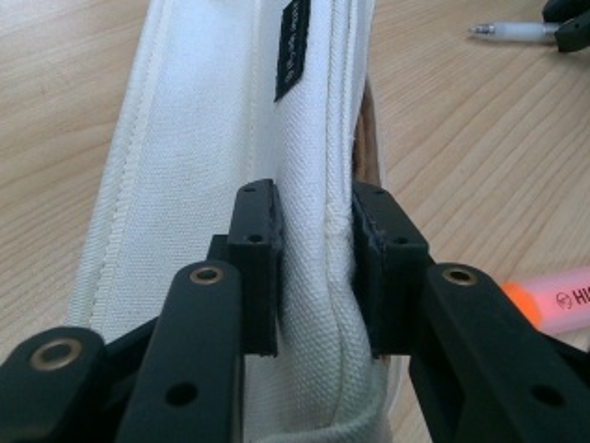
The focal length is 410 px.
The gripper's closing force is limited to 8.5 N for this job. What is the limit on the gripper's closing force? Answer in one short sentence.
The closing force is limited to 8.5 N.
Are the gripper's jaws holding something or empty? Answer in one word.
Holding
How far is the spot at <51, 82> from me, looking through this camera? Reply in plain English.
The depth is 18.2 cm.
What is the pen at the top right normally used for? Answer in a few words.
Writing or drawing
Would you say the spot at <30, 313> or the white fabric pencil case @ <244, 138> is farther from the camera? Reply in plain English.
The white fabric pencil case @ <244, 138> lies farther out.
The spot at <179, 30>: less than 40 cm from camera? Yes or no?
Yes.
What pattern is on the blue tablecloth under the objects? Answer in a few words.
No tablecloth, just a wood-grain surface
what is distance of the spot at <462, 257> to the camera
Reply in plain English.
It's roughly 18.9 cm from the lens.
